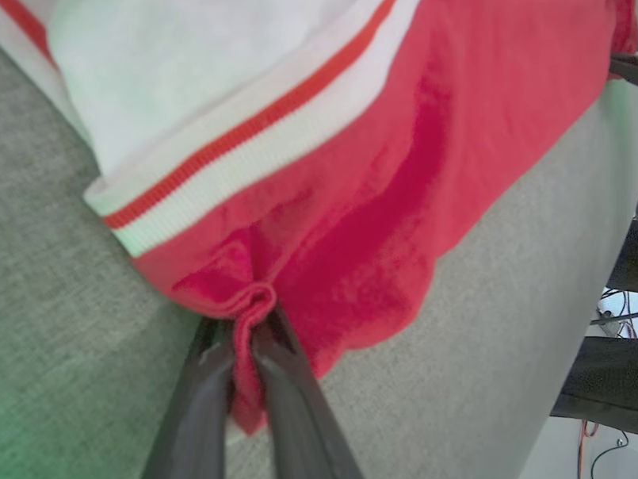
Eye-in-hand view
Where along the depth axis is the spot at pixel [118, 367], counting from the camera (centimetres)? Close to 7.3 centimetres.
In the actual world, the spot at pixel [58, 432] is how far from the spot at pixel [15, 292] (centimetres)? Estimated: 2.8 centimetres.
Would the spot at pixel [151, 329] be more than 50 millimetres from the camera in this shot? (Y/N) Y.
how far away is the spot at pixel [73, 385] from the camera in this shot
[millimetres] 68 millimetres.
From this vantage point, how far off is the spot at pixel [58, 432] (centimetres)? Its depth is about 6.7 centimetres.
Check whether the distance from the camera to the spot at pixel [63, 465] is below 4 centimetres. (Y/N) N.
